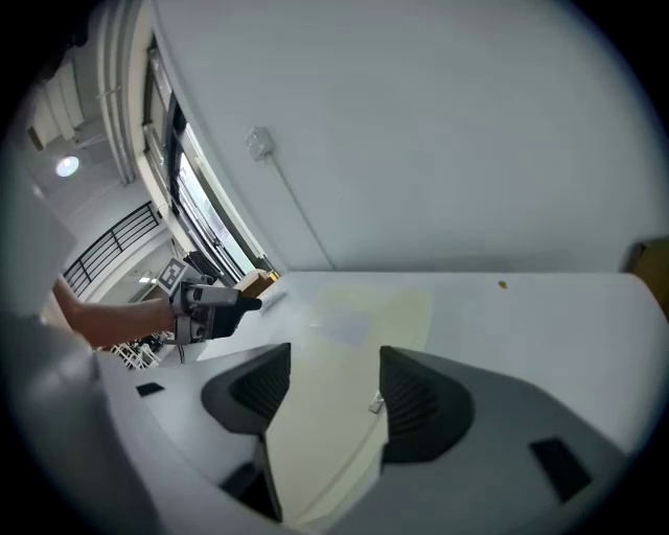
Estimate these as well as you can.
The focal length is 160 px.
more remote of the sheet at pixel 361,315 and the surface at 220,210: surface at 220,210
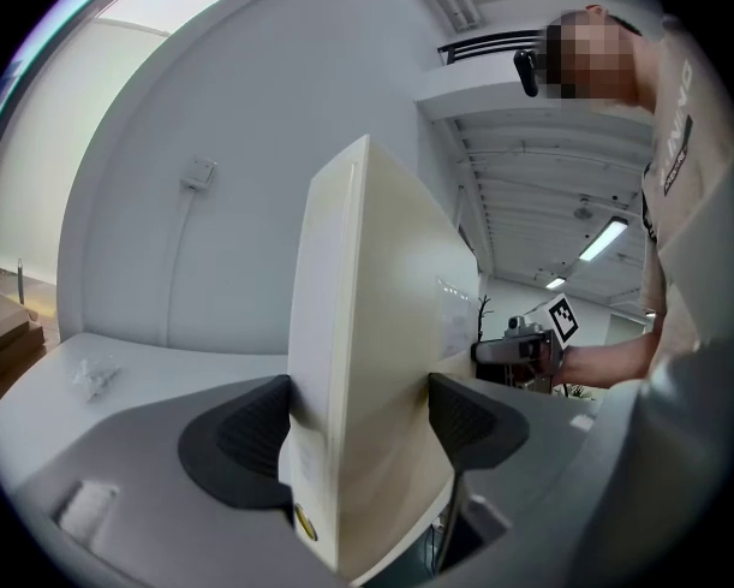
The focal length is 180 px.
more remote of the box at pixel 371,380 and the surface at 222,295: surface at 222,295
